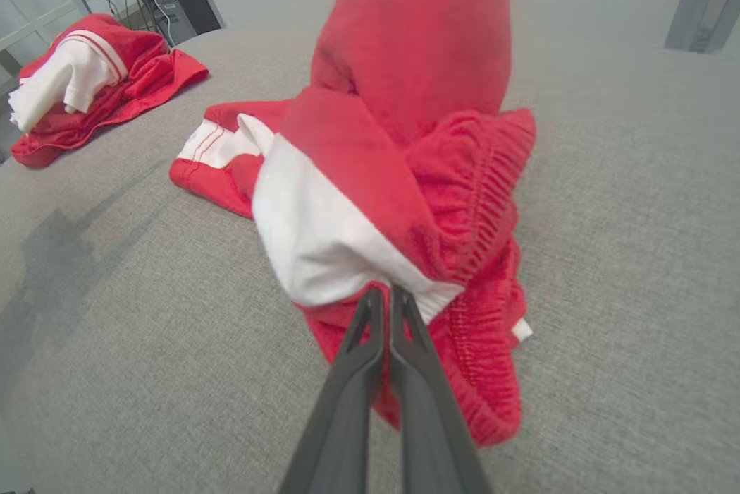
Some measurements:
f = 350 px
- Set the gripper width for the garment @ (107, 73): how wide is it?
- Around 97 millimeters.
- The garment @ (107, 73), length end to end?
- Around 169 millimeters.
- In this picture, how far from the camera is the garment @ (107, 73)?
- Around 337 millimeters.
